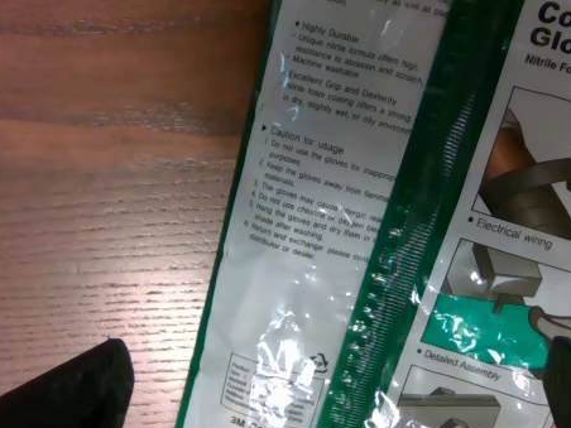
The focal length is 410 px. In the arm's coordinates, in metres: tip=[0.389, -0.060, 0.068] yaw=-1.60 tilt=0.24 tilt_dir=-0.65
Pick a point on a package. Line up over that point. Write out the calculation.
Package: at (382, 321)
Spot straight below the gripper: (314, 299)
Offset right in the picture ≈ 0.021 m
Offset up in the picture ≈ -0.007 m
Picture right, in the arm's axes = (cos(yaw), sin(yaw)) = (cos(-1.60), sin(-1.60)) = (-0.029, -1.000)
Picture up, in the arm's axes = (-sin(yaw), cos(yaw)) = (1.000, -0.029)
Move = offset right * picture right + offset up * picture up = 0.021 * (-0.029, -1.000) + (-0.007) * (1.000, -0.029) = (-0.008, -0.021) m
New position = tip + move = (0.389, -0.060) + (-0.008, -0.021) = (0.381, -0.081) m
Length of the move = sqrt((-0.008)^2 + (-0.021)^2) = 0.022 m
Already lined up (within 0.02 m)? 0.022 >= 0.02, so no
